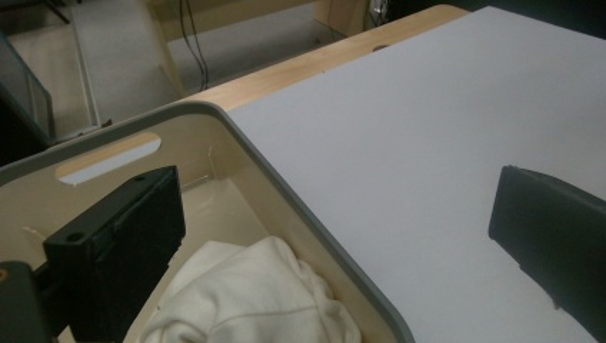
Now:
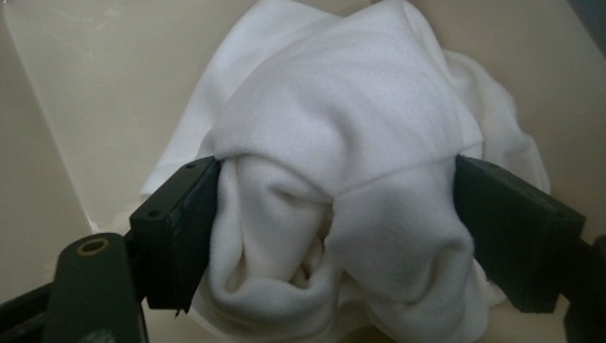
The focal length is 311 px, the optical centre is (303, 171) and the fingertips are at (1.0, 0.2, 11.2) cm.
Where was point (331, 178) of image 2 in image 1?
[208, 327]
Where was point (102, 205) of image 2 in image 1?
out of view
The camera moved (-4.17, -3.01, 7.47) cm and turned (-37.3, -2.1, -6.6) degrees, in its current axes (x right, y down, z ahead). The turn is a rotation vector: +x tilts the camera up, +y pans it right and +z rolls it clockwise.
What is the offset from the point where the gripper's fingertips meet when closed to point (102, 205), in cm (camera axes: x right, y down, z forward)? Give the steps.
Match in image 1: out of view, so can't triangulate
Depth by eye ~ 16.4 cm
Right of the camera = (x - centre x) * depth / focal length = (102 - 303) * 16.4 / 311 = -10.6 cm
Down from the camera = (y - centre y) * depth / focal length = (205 - 171) * 16.4 / 311 = 1.8 cm
Offset = (right, down, depth) - fingertips = (-10.6, 1.8, 16.4) - (1.0, 0.2, 11.2) = (-11.6, 1.6, 5.2) cm
Between the fingers? no
